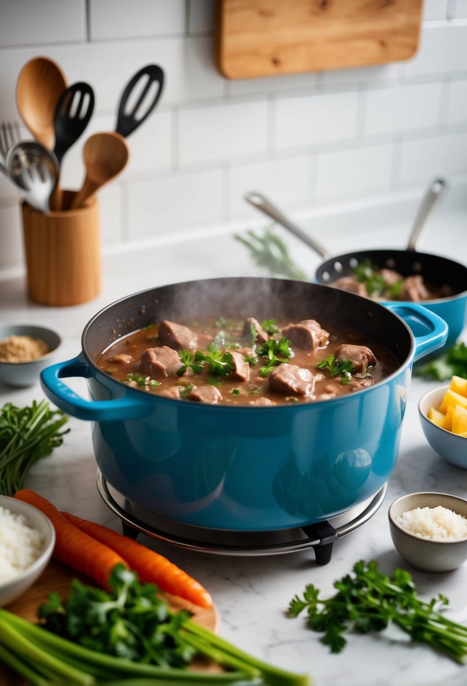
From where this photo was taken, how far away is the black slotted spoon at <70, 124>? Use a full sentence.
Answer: The scene depth at the black slotted spoon at <70, 124> is 137 centimeters.
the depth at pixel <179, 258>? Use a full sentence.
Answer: Looking through the camera, pixel <179, 258> is about 160 centimeters away.
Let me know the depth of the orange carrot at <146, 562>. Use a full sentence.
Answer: In camera coordinates, the orange carrot at <146, 562> has a depth of 98 centimeters.
